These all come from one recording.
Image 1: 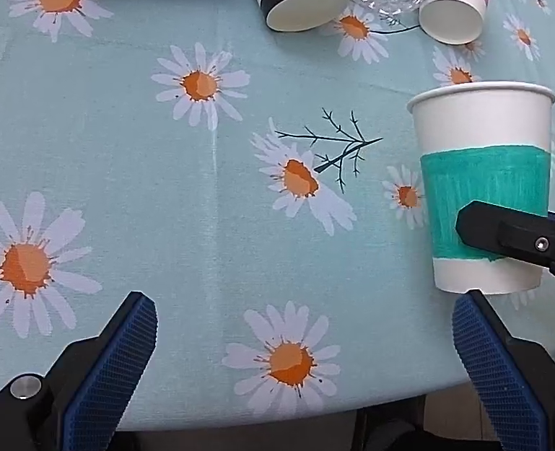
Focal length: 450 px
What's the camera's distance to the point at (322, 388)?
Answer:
21.8cm
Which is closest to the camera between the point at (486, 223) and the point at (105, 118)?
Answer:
The point at (486, 223)
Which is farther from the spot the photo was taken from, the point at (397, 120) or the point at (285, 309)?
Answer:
The point at (397, 120)
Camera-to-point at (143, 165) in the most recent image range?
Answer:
21.4cm
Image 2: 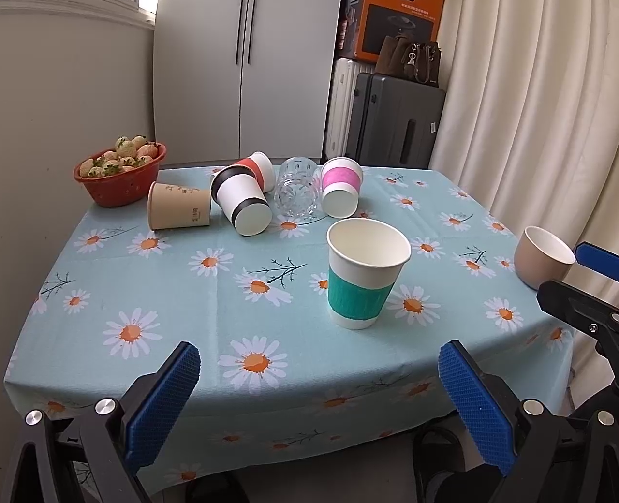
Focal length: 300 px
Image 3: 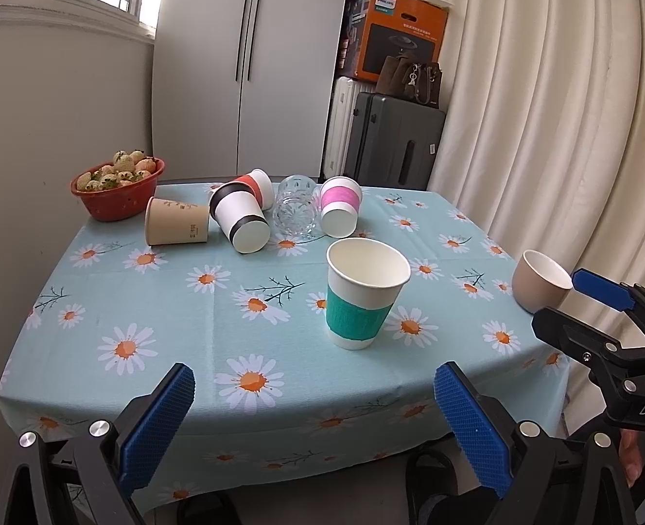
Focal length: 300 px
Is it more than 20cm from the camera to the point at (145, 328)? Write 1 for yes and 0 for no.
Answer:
1
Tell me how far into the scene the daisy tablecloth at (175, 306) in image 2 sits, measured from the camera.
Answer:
29.2cm
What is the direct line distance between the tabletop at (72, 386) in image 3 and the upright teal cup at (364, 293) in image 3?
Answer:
28.5cm
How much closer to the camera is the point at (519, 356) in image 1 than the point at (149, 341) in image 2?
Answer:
16.4cm
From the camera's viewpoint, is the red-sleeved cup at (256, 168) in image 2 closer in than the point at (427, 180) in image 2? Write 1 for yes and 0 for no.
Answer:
1
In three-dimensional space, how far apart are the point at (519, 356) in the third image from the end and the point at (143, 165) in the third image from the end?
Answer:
18.5cm
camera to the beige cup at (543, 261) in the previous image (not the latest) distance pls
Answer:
32.5cm
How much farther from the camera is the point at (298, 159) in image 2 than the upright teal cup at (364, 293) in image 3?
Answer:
23.6cm
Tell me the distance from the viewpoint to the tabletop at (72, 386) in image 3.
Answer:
18.9cm
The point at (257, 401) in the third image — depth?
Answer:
22.6cm
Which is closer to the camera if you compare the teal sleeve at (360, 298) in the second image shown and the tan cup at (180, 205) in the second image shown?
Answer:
The teal sleeve
